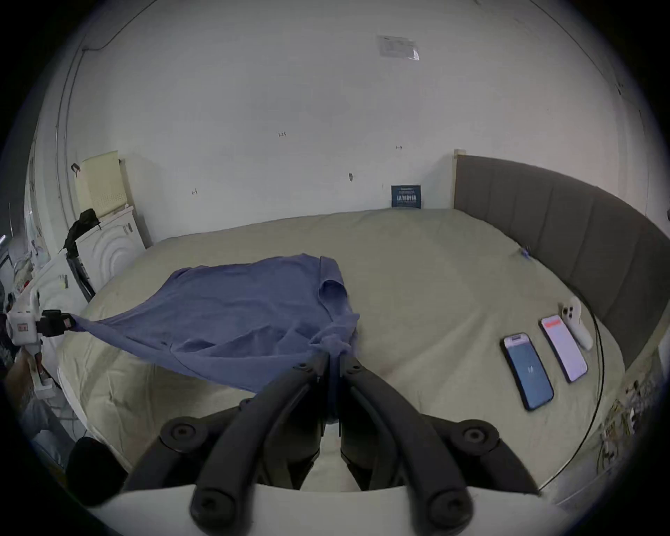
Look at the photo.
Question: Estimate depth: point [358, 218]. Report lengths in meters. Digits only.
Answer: 0.884

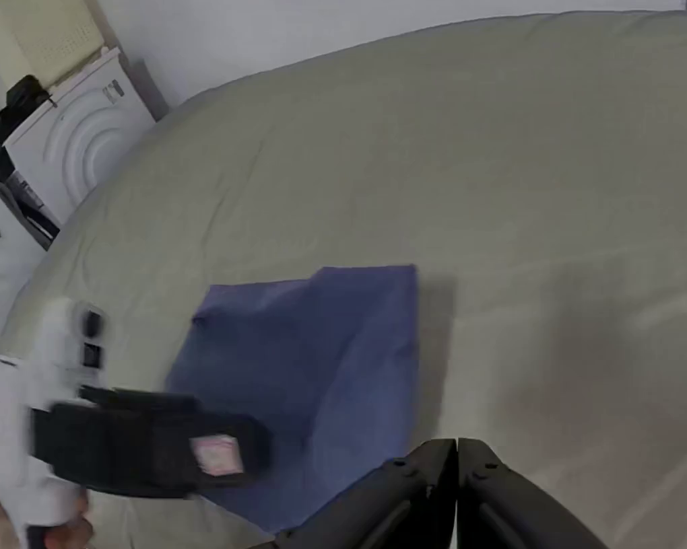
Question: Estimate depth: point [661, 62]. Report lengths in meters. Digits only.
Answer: 0.366

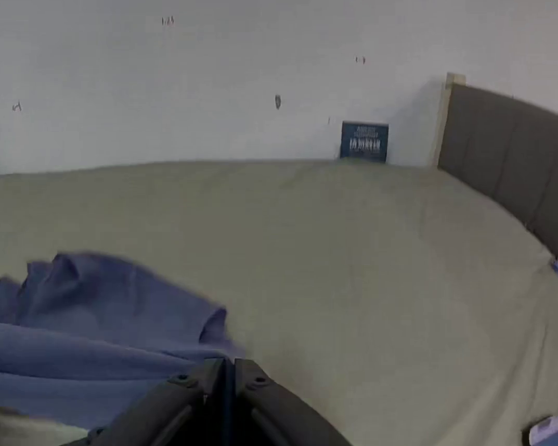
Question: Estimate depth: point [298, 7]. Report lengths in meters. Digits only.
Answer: 0.762

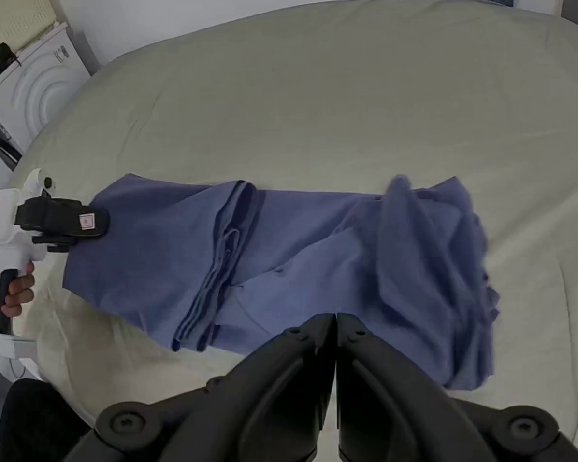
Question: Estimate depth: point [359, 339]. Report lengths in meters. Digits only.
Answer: 0.086

